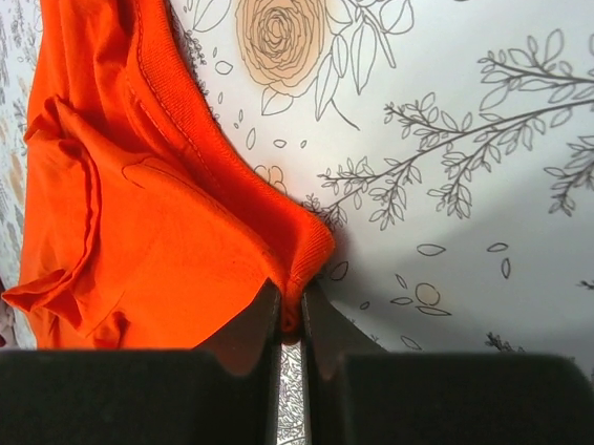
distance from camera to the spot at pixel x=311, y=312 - 10.2cm
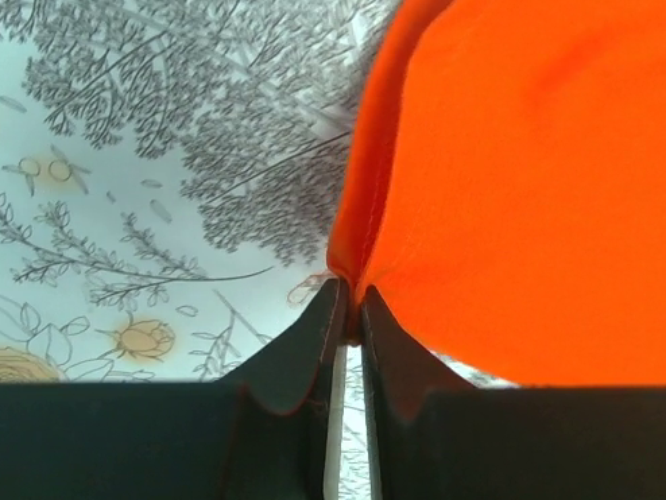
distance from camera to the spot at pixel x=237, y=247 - 18.4cm
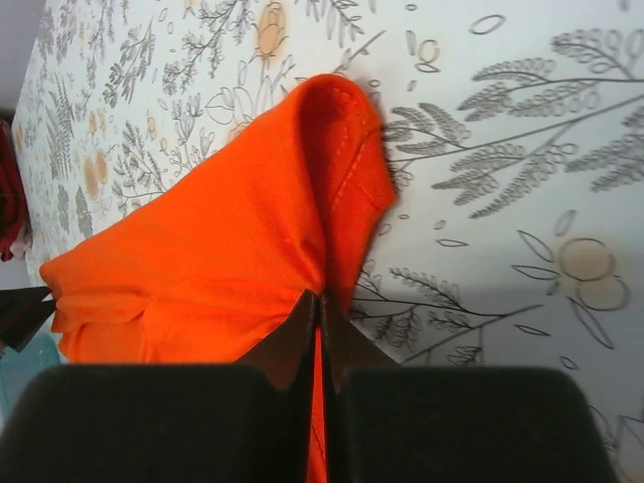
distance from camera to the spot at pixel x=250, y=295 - 18.3cm
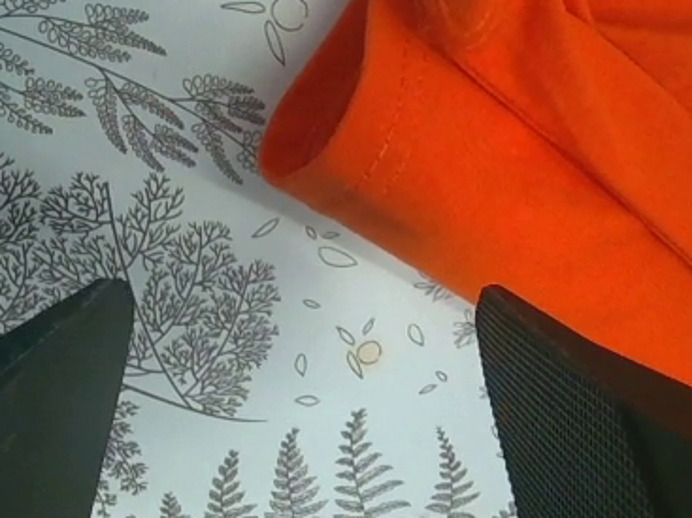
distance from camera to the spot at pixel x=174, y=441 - 19.7cm
